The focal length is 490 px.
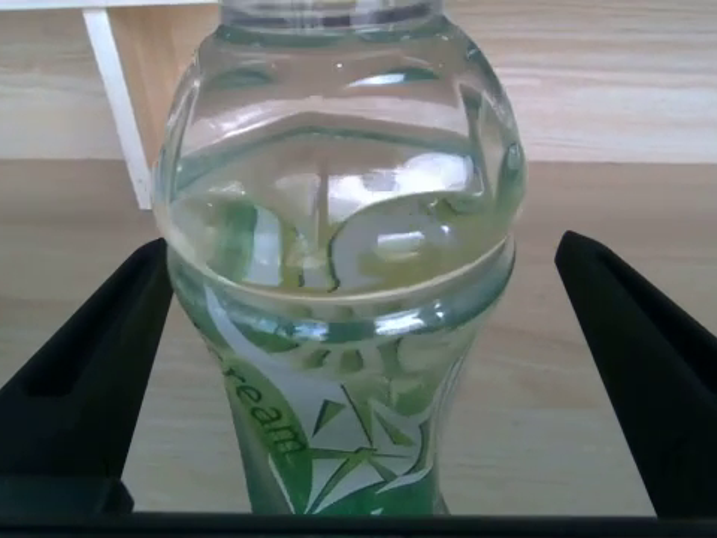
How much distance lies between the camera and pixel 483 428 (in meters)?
0.23

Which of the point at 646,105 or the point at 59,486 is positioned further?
the point at 646,105

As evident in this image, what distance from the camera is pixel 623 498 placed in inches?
8.09

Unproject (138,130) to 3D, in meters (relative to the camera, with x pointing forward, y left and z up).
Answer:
(0.365, 0.169, 0.105)

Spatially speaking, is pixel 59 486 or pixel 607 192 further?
pixel 607 192

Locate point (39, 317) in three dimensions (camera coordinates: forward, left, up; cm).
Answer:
(30.1, 20.4, -3.1)

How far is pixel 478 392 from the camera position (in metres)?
0.25

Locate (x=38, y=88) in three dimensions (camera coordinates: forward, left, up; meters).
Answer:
(0.450, 0.307, 0.173)

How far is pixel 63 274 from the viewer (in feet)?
1.10

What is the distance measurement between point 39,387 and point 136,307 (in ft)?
0.07

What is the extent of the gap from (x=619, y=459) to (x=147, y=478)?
0.21 metres

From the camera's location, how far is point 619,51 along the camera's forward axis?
1.211 feet

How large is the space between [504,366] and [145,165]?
30.3 cm

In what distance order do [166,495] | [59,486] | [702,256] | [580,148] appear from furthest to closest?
[580,148], [702,256], [166,495], [59,486]

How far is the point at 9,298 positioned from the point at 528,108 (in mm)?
412

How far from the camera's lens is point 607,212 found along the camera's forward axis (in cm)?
37.3

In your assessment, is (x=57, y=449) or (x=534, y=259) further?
(x=534, y=259)

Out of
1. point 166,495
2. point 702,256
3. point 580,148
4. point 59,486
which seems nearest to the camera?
point 59,486

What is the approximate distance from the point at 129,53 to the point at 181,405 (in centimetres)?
25.9

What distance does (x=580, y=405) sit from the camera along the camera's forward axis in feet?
0.79

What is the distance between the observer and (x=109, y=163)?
1.569 feet

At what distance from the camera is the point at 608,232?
0.35 m

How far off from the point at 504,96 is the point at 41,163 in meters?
0.46
